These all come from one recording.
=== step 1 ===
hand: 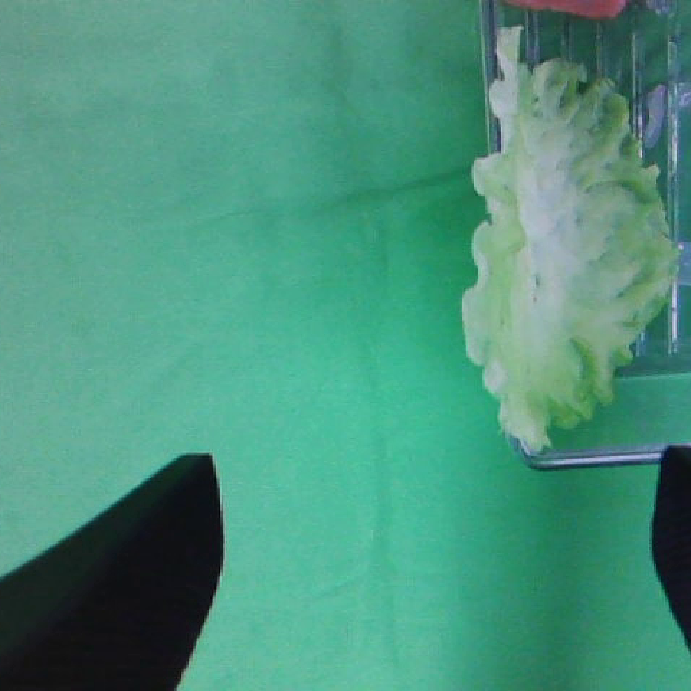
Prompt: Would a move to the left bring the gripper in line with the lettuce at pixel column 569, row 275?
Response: no

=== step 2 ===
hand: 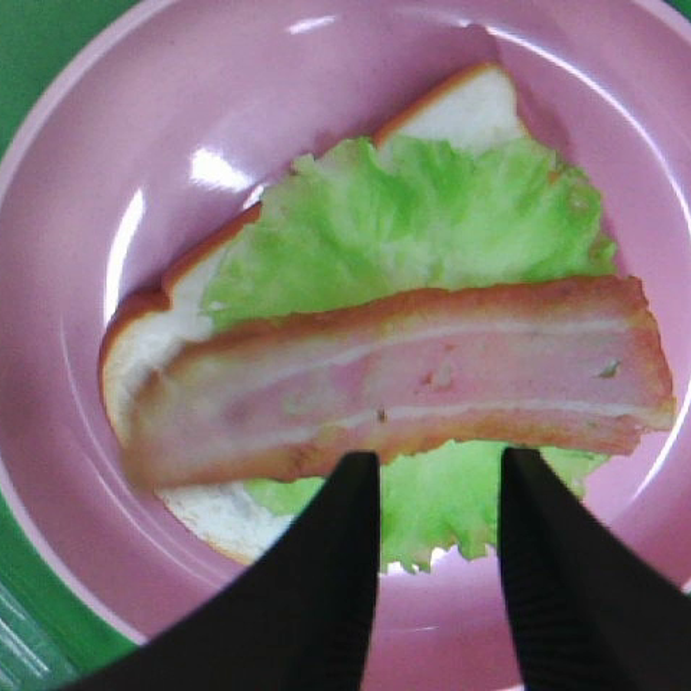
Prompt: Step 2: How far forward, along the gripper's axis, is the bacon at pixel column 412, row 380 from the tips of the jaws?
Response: 6 centimeters

